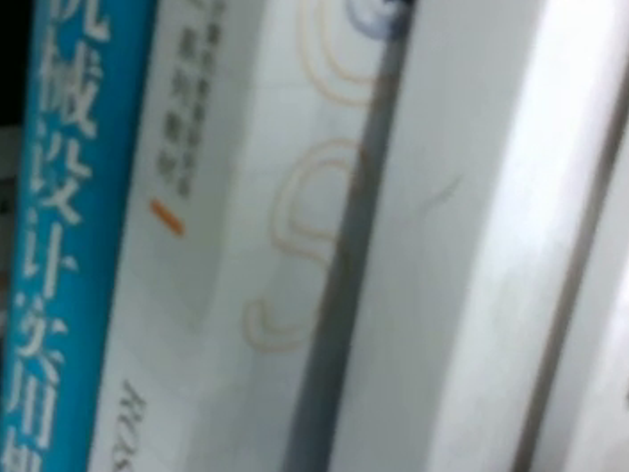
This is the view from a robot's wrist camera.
I'd like the distance from the camera to the blue-spined book seen at column 88, row 280. Roughly is fine. Spell it out. Four inches.
If I drew a straight line from point column 521, row 390 to the blue-spined book seen at column 88, row 280, how long would it be? Roughly is fine. Spell it out. Two inches.
How much distance separates the camera from point column 380, row 330? Roughly is fine. Spell it out. Four inches.
Is it more than 1.9 inches from the camera to point column 471, row 360? Write 1 for yes and 0 for no. 1
